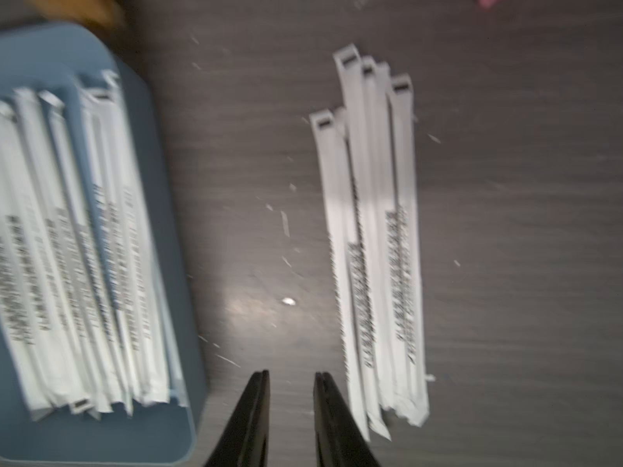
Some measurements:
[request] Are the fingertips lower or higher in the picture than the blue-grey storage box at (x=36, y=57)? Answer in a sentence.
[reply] In the picture, the fingertips appear lower than the blue-grey storage box at (x=36, y=57).
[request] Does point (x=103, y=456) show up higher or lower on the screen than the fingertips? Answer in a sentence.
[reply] In the shot, point (x=103, y=456) appears lower than the fingertips.
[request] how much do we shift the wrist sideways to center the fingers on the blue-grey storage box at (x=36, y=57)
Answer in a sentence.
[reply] With respect to the gripper tips, the lateral displacement of the blue-grey storage box at (x=36, y=57) is 15.4 cm left.
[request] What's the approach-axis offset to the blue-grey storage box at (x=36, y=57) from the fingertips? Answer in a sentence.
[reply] Only counting the approach direction, the blue-grey storage box at (x=36, y=57) is forward of the fingertip plane by 11.4 cm.
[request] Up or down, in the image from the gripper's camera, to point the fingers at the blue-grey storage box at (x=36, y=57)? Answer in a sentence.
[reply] The gripper, to aim squarely at the blue-grey storage box at (x=36, y=57), must move in the image up.
